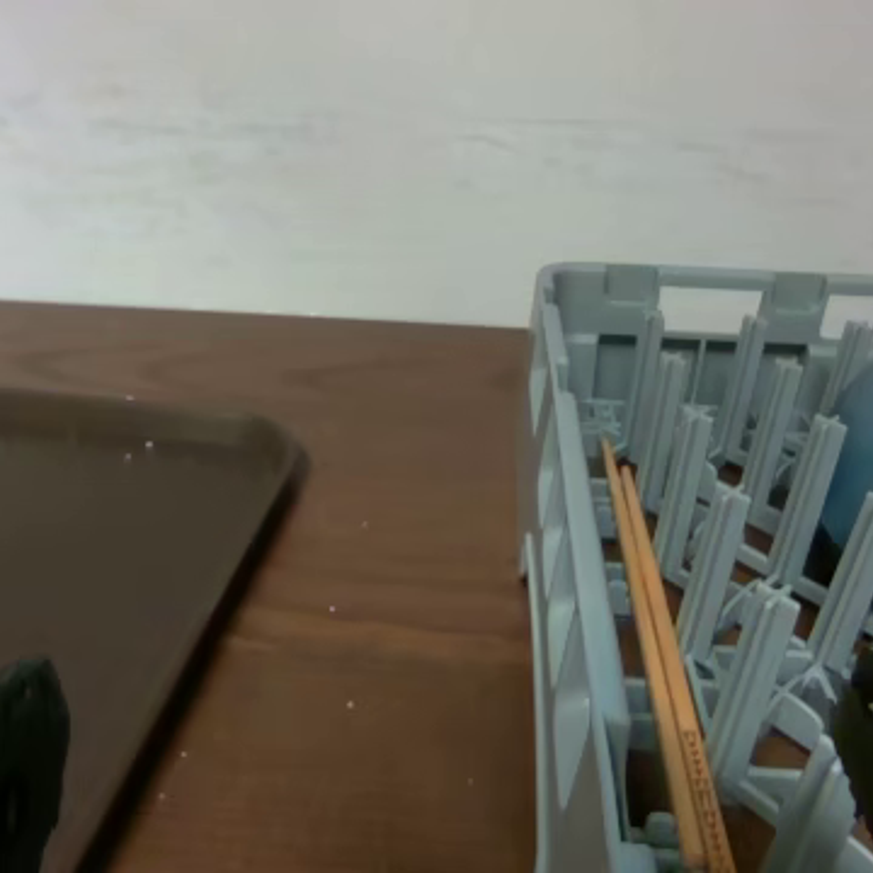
Please say distance from gripper finger tip until the thin wooden chopstick located at column 680, row 791.
18.9 cm
